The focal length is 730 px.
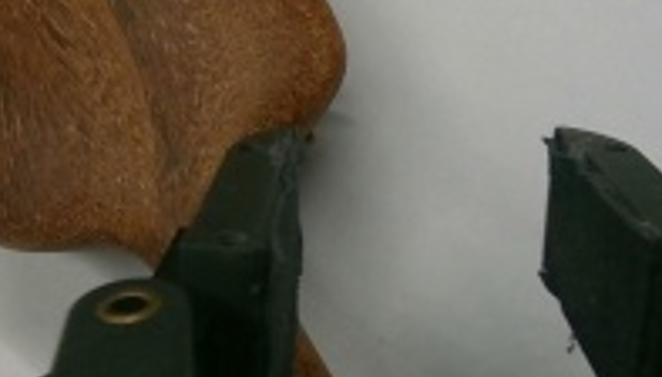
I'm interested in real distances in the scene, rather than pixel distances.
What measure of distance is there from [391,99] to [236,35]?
0.047 metres

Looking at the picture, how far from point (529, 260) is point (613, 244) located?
6.3 cm

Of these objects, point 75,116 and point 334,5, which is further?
point 334,5

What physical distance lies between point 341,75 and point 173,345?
0.280 feet

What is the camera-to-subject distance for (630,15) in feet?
0.550

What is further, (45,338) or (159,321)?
(45,338)

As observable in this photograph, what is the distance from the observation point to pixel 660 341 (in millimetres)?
73

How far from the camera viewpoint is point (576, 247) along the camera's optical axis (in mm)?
91

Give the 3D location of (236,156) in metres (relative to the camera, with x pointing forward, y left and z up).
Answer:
(0.094, 0.012, 0.004)

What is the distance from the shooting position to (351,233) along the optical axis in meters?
0.153

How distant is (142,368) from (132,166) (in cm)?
7.0

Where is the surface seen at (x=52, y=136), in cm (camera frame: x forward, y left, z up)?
(13.1, 4.9, 0.9)

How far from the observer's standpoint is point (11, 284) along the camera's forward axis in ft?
0.541

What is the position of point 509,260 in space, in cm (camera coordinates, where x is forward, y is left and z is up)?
(14.3, -3.5, -1.4)

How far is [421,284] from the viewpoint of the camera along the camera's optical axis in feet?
0.474

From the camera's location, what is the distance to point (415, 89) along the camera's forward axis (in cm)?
16.9

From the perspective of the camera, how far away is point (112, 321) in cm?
6.8

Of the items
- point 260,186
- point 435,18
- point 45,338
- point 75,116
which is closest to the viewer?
point 260,186

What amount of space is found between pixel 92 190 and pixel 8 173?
1.7 centimetres

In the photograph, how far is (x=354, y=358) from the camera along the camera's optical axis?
0.459ft

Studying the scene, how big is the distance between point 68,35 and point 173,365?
0.311ft

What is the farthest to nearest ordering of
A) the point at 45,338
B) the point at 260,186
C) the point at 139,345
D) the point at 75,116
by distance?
the point at 45,338
the point at 75,116
the point at 260,186
the point at 139,345

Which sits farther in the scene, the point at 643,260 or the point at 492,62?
the point at 492,62
